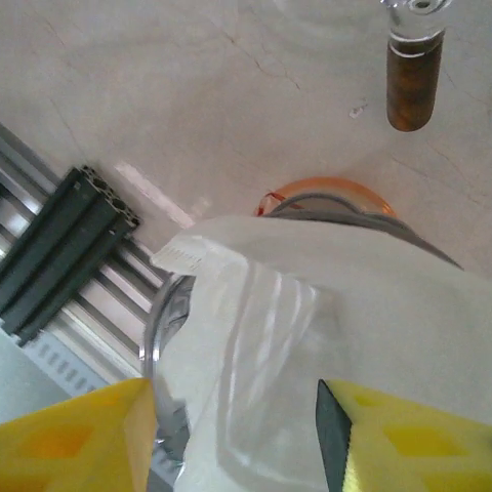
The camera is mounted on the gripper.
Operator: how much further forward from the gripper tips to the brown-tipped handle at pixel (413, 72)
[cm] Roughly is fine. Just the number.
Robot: 11
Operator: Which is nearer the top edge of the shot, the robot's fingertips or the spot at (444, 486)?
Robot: The robot's fingertips.
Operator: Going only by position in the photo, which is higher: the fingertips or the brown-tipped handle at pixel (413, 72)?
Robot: The brown-tipped handle at pixel (413, 72).
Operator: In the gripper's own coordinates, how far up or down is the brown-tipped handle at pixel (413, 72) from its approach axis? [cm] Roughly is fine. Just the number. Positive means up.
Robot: 6
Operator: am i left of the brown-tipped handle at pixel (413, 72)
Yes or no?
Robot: Yes.
